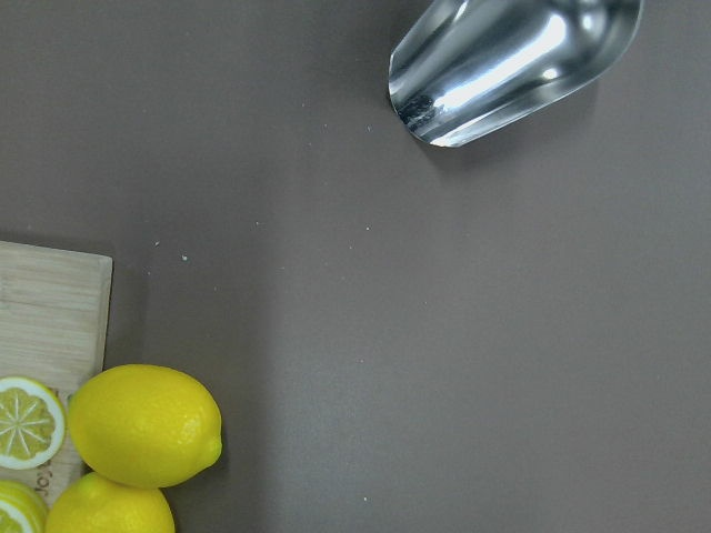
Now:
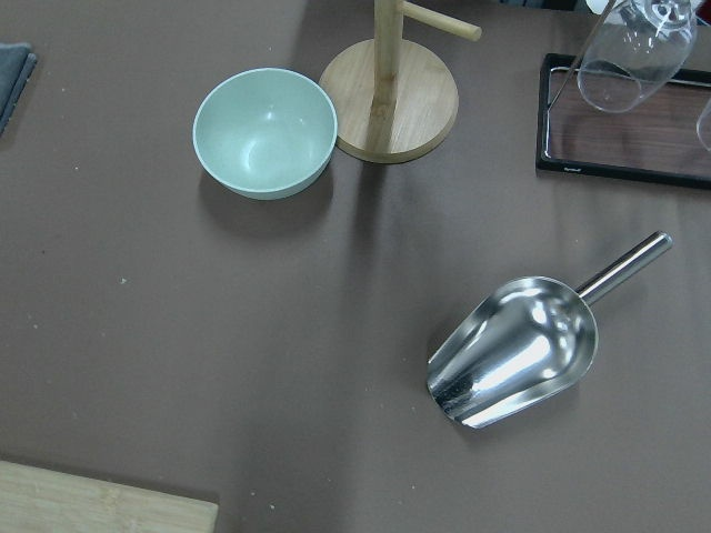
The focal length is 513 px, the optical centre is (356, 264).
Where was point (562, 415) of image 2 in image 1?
[569, 133]
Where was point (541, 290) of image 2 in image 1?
out of view
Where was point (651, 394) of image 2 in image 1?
[690, 103]
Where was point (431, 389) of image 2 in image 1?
[394, 99]
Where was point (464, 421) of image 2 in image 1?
[437, 140]
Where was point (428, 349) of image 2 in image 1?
[391, 40]
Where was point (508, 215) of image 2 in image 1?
out of view
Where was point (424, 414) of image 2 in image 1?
[384, 136]
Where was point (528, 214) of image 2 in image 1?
out of view
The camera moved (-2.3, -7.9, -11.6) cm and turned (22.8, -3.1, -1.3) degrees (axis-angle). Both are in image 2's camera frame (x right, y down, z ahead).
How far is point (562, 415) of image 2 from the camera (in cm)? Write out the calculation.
Match in image 1: (569, 133)
Lens distortion: small
With the camera's turn undone = (569, 133) rotated by (-22.8, 3.1, 1.3) degrees = (599, 345)
Parallax in y = 345 − 415 = -70 px
Pixels from centre = 345 − 264 = 81 px
Depth = (focal length × move down − pixels from centre × move ahead) ÷ parallax = (513 × (-7.9) − 81 × (-11.6)) ÷ (-70) = (-4052.7 − (-939.6)) ÷ (-70) = -3113.1 ÷ (-70) = 44.5 cm
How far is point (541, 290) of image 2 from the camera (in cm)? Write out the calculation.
Match in image 1: out of view, so can't triangulate
Depth ≈ 43.5 cm
